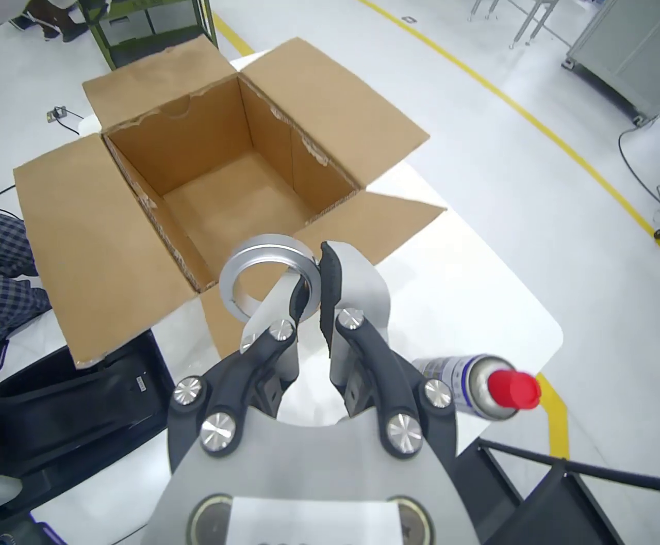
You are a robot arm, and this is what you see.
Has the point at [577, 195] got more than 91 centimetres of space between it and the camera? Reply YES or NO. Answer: YES
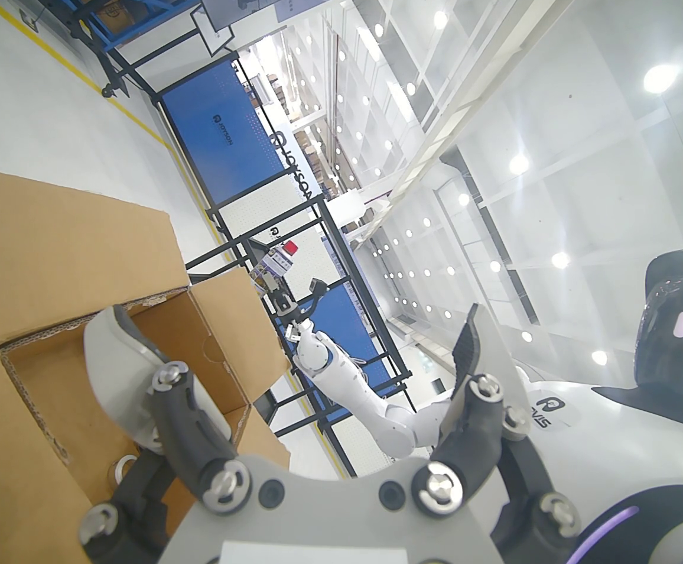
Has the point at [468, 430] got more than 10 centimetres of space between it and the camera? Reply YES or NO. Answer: NO
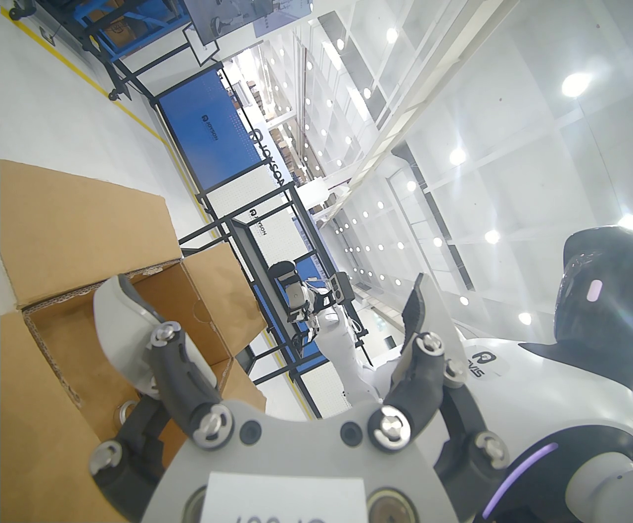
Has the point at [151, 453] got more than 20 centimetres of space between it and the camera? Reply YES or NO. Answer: NO
